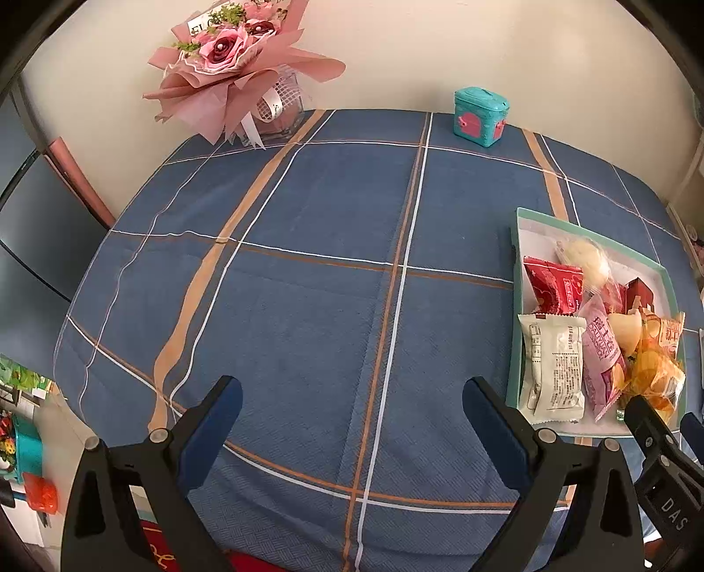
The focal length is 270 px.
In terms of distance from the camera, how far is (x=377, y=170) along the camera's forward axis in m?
0.335

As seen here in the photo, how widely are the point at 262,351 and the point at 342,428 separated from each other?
10.2 cm

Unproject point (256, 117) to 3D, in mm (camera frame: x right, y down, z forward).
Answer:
(-142, -279, 321)

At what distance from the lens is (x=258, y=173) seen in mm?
374

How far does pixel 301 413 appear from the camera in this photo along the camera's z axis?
0.683 feet

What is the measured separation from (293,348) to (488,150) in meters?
0.405

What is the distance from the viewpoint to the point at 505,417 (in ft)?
0.238

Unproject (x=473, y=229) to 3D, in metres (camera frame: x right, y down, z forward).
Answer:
(0.136, -0.081, 0.271)

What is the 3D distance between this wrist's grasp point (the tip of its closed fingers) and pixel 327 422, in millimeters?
97

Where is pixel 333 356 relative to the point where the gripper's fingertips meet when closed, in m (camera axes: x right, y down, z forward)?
(-0.014, 0.012, 0.098)

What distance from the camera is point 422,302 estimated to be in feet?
0.791

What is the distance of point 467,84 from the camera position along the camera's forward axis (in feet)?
1.135

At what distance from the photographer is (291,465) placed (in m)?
0.188

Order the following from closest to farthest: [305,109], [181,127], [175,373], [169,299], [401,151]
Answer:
1. [175,373]
2. [169,299]
3. [401,151]
4. [305,109]
5. [181,127]

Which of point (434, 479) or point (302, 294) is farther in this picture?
point (302, 294)

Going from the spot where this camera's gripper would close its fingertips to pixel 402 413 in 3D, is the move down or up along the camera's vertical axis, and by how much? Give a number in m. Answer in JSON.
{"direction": "down", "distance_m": 0.053}

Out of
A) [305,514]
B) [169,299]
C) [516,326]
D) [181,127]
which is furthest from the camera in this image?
[181,127]

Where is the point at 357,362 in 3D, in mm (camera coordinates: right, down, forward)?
(6, 50, 224)

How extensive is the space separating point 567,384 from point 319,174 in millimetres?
374

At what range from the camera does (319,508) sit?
0.168 metres

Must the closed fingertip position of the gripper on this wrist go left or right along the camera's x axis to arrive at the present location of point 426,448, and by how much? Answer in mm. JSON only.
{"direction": "right", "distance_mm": 59}

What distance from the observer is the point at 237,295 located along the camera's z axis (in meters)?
0.272

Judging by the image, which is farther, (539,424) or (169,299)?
(169,299)

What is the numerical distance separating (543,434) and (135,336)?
1.300 ft

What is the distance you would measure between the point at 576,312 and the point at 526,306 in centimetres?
5.3

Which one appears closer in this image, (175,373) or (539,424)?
(539,424)

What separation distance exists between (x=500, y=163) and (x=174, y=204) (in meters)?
0.547
